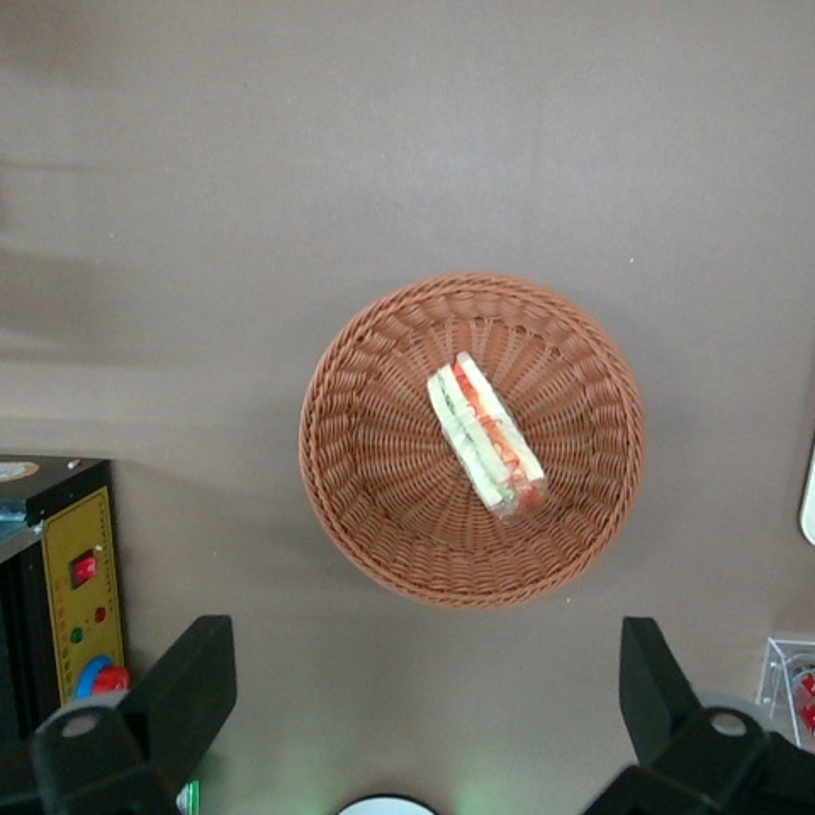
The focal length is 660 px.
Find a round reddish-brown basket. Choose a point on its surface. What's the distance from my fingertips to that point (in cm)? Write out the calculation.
Where the fingertips would meet: pixel (432, 627), depth ≈ 16.3 cm
Round reddish-brown basket: pixel (376, 493), depth ≈ 61.3 cm
Ahead = object depth - fingertip depth = 61.3 - 16.3 = 45.0 cm
Right of the fingertips ≈ -8.6 cm
Down from the fingertips ≈ 1.9 cm
Distance = √(ahead² + right² + down²) = √(45.0² + (-8.6)² + 1.9²) = 45.9 cm
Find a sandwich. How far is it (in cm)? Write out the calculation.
Location: (484, 438)
Opposite edges: (455, 451), (512, 417)
Span in pixels = √((512 - 455)² + (451 - 417)²) = 66 px
True span ≈ 5.2 cm
Distance = focal length · true span / span in pixels = 660 · 5.2 / 66 = 52.0 cm
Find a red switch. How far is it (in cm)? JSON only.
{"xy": [85, 569], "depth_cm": 58.7}
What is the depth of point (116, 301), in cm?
59.5
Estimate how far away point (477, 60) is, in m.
0.545
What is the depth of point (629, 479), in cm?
56.7
